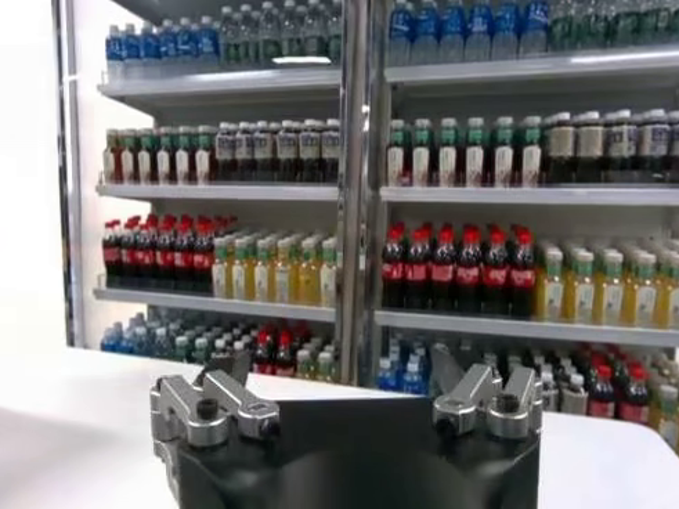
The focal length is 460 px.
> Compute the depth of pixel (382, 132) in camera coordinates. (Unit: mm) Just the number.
1317
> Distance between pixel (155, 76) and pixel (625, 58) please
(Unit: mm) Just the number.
1387
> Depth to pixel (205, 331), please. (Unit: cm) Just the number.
162.6
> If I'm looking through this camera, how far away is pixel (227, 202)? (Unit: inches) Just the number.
67.8
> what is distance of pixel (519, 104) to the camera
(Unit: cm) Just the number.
146.3
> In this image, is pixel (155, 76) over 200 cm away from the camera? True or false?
false
